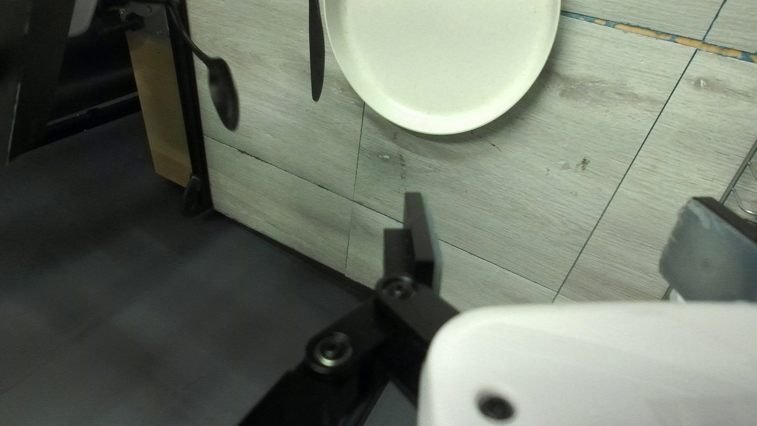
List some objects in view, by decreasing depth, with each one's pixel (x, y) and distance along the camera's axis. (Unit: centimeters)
black knife: [316, 38]; 53.2 cm
white plate: [438, 67]; 47.2 cm
metal wire rack: [740, 195]; 39.3 cm

